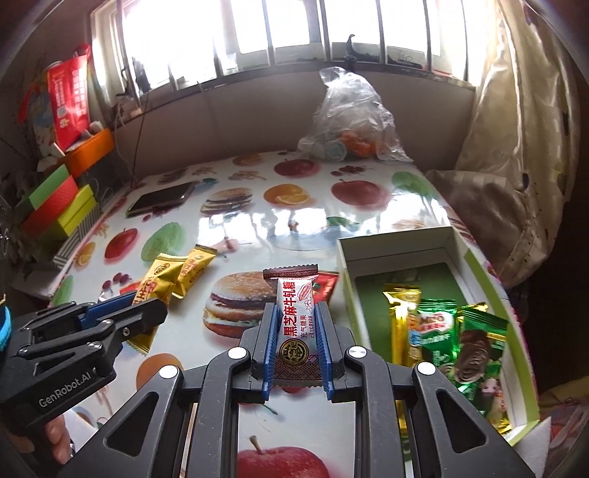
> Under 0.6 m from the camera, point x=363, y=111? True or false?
true
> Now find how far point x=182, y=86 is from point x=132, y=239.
0.442 m
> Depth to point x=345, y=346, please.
0.084 m
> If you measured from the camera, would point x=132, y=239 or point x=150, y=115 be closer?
point x=132, y=239
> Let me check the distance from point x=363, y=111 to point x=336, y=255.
0.294 m
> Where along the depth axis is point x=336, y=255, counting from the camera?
0.262 m
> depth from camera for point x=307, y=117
0.501 m
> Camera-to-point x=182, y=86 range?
0.448 m
